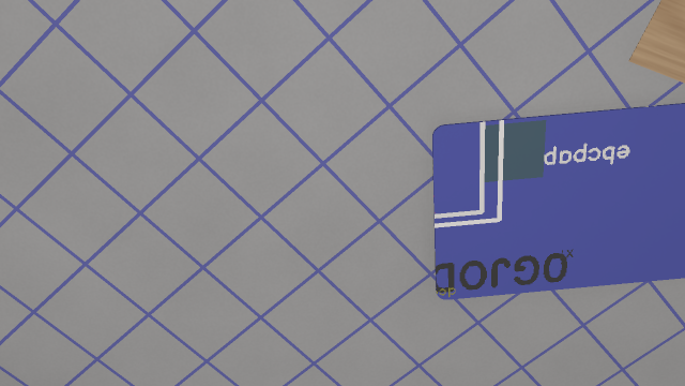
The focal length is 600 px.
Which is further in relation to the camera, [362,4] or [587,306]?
[587,306]

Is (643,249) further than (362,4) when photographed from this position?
Yes

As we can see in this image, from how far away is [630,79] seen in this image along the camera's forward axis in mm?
156

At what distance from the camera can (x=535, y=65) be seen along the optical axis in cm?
15.3

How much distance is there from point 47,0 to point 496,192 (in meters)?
0.12

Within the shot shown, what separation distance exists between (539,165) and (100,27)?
11.9 cm

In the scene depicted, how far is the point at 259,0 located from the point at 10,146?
0.249 feet

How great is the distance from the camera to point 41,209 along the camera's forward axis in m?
0.16

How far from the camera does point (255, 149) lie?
159mm

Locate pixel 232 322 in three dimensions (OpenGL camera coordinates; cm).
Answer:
(-3.3, -3.9, -18.0)

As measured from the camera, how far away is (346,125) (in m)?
0.16

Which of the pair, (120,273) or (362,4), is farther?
(120,273)

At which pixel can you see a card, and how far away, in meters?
(559, 202), 0.167 meters

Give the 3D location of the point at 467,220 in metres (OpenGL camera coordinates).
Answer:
(0.035, -0.008, -0.168)

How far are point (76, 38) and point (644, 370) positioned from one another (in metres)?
0.19

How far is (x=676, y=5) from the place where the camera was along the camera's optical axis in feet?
0.49

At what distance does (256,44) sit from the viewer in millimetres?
148

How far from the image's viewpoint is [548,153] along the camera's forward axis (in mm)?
162
